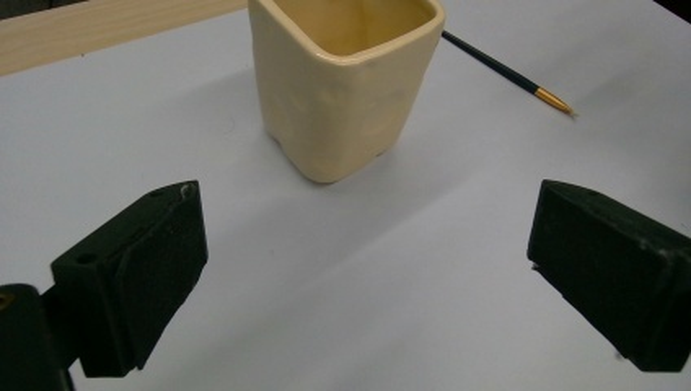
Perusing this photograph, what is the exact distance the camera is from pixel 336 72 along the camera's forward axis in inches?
6.23

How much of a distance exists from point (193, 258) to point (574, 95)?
36.9 cm

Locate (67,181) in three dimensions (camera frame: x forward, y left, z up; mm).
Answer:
(232, 184, 9)

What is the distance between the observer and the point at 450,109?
0.302 metres

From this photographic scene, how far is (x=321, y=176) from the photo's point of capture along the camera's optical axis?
23.7cm

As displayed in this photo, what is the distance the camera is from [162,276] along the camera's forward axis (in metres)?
0.072

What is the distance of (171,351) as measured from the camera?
0.191 meters

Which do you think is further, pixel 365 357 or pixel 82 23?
pixel 82 23

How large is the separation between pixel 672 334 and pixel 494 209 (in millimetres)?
203

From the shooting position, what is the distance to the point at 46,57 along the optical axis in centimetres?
30.8

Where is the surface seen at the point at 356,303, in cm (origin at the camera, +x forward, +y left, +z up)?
(21.5, -0.6, -6.6)

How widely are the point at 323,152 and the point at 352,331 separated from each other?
107 millimetres

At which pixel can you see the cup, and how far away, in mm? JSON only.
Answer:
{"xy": [346, 80], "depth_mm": 163}

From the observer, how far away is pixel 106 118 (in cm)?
26.0

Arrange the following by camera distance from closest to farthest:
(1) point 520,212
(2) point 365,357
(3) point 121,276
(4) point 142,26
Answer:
(3) point 121,276, (2) point 365,357, (1) point 520,212, (4) point 142,26

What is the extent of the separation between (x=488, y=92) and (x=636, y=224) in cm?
27.7

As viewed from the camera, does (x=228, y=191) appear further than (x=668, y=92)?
No

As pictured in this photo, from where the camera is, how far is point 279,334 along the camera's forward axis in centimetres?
20.2
